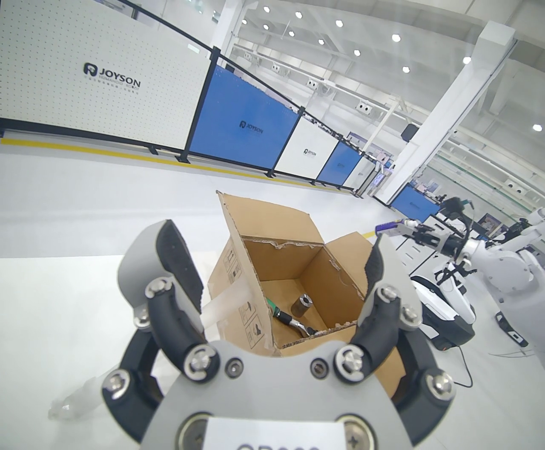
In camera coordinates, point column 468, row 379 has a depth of 1.63 meters.
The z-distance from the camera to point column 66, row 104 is 1.44 meters.
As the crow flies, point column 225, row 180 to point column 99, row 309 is 2.28 meters.
